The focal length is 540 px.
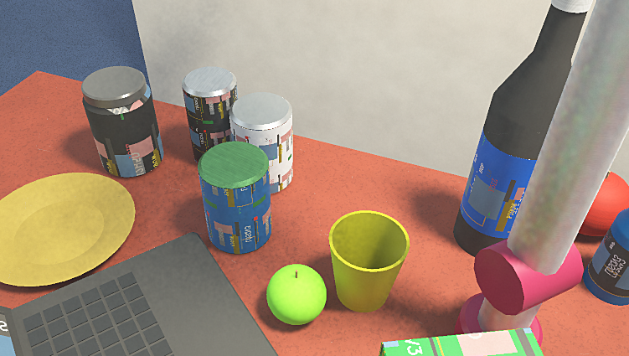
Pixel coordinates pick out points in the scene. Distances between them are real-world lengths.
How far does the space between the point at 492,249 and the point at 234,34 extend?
0.761 m

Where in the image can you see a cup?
(367, 250)

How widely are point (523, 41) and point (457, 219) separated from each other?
15.52 inches

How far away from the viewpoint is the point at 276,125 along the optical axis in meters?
0.611

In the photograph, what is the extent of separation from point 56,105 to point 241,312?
0.486 meters

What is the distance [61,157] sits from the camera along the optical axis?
725 mm

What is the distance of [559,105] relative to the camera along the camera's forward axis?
35.4 centimetres

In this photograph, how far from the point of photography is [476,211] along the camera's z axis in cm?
57.8

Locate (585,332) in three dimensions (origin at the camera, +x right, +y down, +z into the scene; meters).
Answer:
(0.270, 0.155, 0.546)

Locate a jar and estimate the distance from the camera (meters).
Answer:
(122, 121), 0.633 meters

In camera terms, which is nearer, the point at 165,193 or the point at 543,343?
the point at 543,343

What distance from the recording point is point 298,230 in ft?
2.091

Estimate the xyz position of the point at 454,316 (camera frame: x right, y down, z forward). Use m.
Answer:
(0.143, 0.142, 0.556)

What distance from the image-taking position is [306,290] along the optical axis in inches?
20.19

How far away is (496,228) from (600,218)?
4.82 inches

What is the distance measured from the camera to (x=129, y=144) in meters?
0.657

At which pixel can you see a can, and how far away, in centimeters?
(266, 132), 61.0 centimeters

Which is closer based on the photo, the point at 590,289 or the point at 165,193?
the point at 590,289

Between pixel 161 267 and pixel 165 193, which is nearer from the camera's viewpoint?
pixel 161 267

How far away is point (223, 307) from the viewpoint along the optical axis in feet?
1.778
